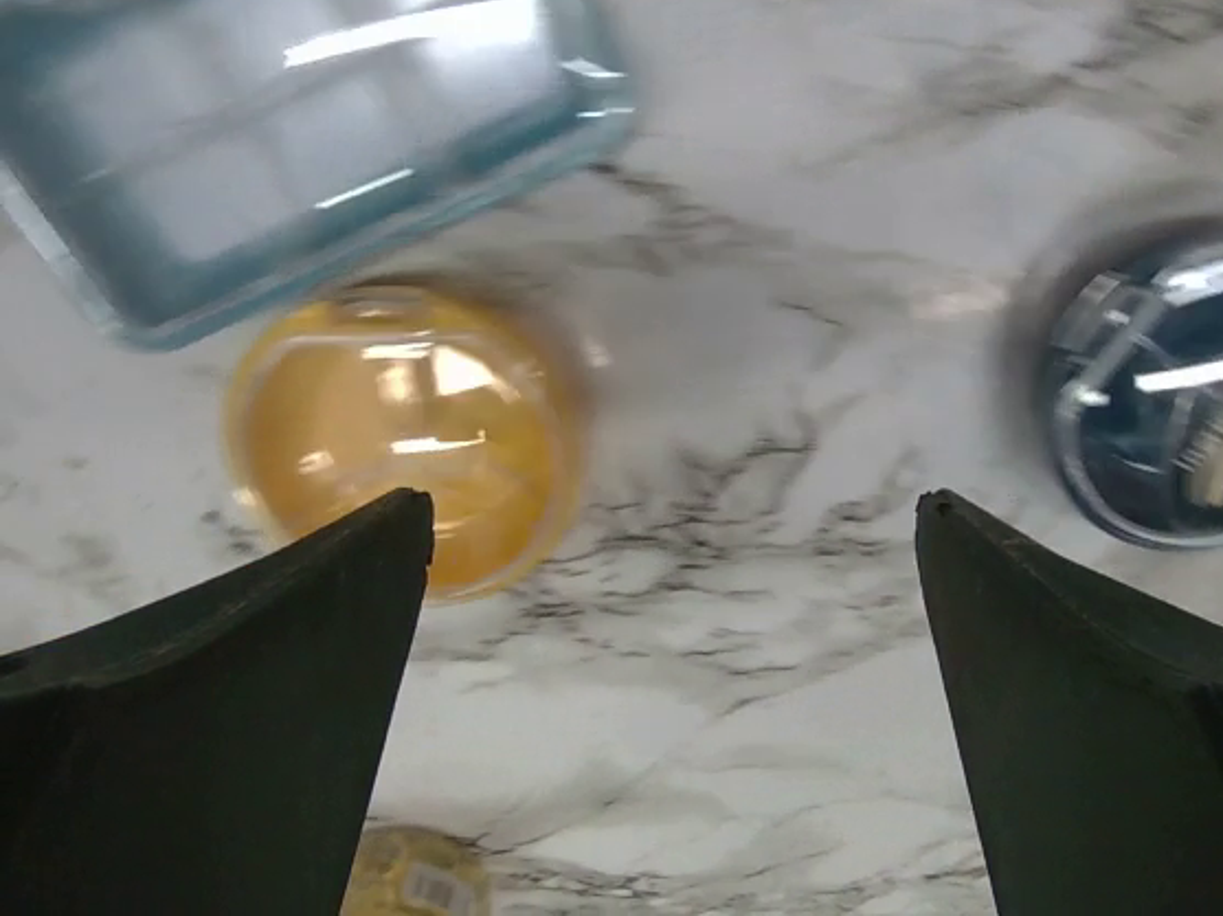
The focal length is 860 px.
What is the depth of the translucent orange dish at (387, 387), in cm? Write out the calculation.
Real span ≈ 7.3 cm
Edge pixels: (241, 365), (576, 497)
Span in the image = sqrt((576 - 241)^2 + (497 - 365)^2) = 360 px
Distance = focal length * real span / span in the image = 860 * 7.3 / 360 = 17.4 cm
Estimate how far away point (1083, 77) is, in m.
0.170
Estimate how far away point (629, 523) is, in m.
0.211
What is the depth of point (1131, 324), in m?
0.171
